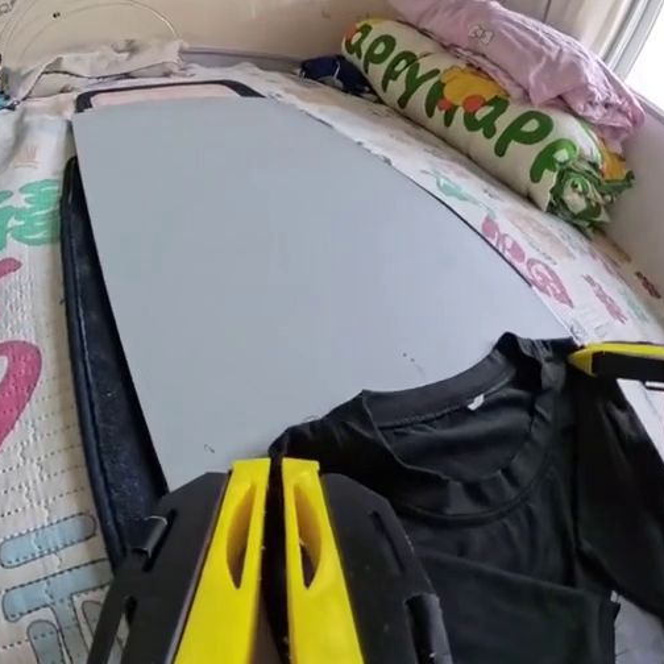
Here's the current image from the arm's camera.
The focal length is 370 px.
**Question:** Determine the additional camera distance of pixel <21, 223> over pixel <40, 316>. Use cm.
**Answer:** Pixel <21, 223> sits 11.1 centimetres further back.

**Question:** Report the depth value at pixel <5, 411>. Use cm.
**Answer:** Pixel <5, 411> sits about 24.3 centimetres away.

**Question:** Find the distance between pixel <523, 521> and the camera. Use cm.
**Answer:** I'd estimate 29.6 centimetres.

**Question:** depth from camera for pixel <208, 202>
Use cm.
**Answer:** 52.9 centimetres, roughly.

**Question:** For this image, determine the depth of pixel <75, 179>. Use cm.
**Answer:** 54.9 centimetres or so.

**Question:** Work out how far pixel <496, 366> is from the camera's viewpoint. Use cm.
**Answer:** 43.4 centimetres.

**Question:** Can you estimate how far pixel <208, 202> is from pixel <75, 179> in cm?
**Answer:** approx 27.4 centimetres

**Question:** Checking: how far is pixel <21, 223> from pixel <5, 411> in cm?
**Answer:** Looks like 35.9 centimetres.

